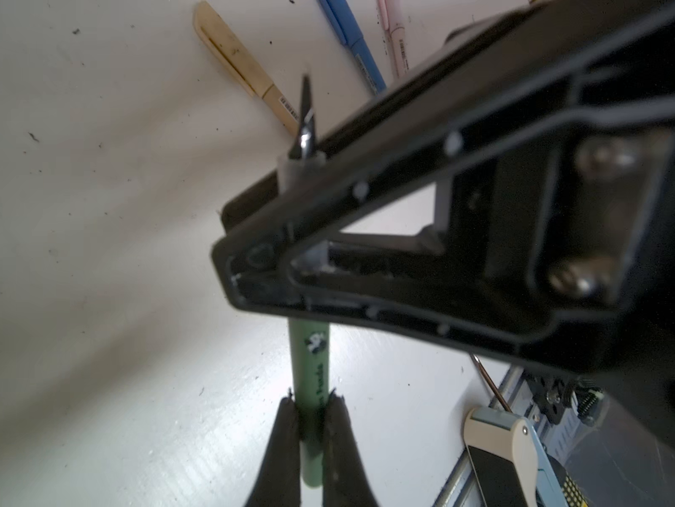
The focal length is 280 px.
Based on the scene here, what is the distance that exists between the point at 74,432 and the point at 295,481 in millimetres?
123

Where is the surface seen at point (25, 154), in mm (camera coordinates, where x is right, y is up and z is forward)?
(-146, 43, 118)

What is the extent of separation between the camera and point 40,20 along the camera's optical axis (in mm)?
126

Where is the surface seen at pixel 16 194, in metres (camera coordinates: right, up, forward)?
(-0.147, 0.025, 0.115)

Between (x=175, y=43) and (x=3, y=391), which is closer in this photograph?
(x=3, y=391)

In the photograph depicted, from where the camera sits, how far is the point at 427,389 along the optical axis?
0.800 ft

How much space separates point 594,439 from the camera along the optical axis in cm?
38.4

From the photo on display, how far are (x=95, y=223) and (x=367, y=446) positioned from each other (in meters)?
0.216

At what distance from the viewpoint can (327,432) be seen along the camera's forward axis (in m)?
0.078

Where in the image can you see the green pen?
(309, 363)

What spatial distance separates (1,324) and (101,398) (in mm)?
51

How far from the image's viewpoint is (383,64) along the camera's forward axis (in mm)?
256

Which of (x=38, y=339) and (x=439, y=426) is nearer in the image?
(x=38, y=339)

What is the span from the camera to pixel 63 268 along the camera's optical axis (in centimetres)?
12.2

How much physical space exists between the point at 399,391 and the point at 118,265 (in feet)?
0.681

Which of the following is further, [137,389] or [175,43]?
[175,43]

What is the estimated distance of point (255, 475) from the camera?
0.161 metres

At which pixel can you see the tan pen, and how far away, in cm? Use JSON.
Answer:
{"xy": [241, 66], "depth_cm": 17.3}

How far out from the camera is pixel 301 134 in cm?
6.0
